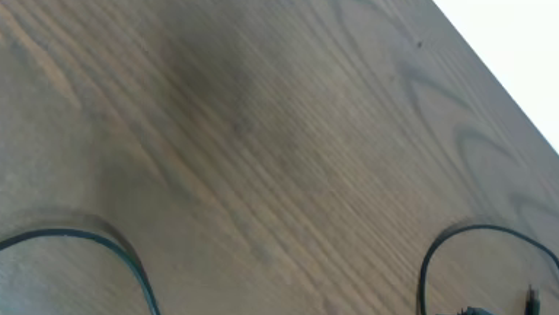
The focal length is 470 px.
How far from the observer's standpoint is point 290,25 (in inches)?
16.58

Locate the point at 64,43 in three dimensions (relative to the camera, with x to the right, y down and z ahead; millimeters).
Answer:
(-147, -78, 313)

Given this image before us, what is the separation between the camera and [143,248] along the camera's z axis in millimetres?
317

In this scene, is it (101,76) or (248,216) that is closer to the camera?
(101,76)

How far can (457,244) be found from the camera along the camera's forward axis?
48.8 centimetres

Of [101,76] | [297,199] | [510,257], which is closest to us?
[101,76]

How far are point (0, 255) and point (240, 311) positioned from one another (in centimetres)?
16.9

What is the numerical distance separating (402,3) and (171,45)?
0.873 feet

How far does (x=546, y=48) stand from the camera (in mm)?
523

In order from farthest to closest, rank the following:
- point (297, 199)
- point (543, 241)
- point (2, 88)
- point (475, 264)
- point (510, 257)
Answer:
point (543, 241), point (510, 257), point (475, 264), point (297, 199), point (2, 88)

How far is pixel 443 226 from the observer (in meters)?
0.48

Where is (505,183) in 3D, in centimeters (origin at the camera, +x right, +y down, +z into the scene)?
(24.9, 2.9, 54.7)

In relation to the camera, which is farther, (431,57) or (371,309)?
(431,57)

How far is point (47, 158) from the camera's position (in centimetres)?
29.4

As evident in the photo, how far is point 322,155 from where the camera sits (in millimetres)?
415

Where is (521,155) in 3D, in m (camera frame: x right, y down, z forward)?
(0.278, -0.002, 0.572)

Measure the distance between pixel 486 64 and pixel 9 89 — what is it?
0.50 m

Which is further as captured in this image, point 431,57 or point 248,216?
point 431,57

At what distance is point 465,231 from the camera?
19.54 inches

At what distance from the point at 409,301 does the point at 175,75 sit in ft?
0.95

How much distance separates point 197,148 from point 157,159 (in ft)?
0.11

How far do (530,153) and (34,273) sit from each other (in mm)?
544

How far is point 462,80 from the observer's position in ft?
1.76
